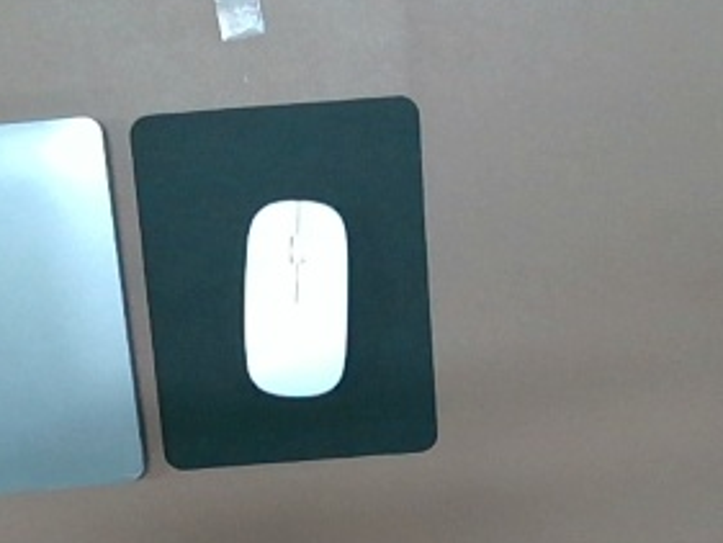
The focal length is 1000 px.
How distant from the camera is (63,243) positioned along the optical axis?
1.837 ft

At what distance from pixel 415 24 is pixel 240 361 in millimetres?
214

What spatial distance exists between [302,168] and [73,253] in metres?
0.138

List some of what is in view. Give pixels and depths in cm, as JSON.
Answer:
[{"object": "mouse", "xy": [294, 297], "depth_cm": 57.3}]

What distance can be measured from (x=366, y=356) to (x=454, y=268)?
71 millimetres

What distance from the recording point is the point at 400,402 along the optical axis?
0.586 m

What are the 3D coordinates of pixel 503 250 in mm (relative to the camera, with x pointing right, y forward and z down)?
(81, 580, -11)

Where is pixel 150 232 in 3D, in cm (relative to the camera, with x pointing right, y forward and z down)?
(-12.0, 56.7, -2.1)

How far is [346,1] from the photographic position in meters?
0.560

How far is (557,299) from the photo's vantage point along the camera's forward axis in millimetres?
585

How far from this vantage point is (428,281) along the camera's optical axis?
0.579 metres

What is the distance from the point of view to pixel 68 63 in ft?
1.823

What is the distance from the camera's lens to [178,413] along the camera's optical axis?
0.579 m

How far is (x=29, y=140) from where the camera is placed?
554 millimetres

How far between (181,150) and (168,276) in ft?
0.235
